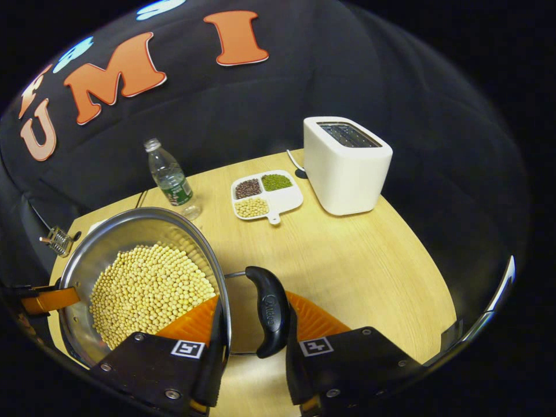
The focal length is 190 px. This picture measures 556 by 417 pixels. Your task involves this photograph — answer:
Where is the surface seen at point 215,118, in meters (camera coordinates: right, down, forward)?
(-0.176, -0.311, 0.473)

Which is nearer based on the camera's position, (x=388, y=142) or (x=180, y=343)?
(x=180, y=343)

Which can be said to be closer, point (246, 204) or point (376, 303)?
point (376, 303)

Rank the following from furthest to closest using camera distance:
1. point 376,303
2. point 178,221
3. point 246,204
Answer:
point 246,204 > point 376,303 > point 178,221

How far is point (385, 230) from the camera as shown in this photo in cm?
32.8

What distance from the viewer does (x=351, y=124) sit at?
0.351 metres

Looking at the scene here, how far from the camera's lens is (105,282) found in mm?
160

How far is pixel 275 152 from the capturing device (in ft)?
2.030

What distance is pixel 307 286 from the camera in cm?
26.7

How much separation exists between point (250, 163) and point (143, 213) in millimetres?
415

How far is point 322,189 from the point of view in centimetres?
34.0

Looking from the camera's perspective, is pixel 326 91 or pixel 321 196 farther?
pixel 326 91

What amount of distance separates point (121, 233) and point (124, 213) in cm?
3.6

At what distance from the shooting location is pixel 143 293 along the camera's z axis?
0.531 feet

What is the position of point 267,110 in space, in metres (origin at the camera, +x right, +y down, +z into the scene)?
(-0.021, -0.343, 0.497)

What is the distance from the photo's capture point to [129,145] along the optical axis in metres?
0.422

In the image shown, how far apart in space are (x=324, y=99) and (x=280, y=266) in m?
0.581

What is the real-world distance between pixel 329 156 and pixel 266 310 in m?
0.259

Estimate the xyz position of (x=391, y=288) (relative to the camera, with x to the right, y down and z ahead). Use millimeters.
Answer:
(200, 148, 243)

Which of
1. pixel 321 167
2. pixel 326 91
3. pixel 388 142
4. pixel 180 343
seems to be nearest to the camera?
pixel 180 343

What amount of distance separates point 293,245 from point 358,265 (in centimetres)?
12.5

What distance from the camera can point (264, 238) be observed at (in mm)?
342

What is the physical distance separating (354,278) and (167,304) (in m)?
0.274
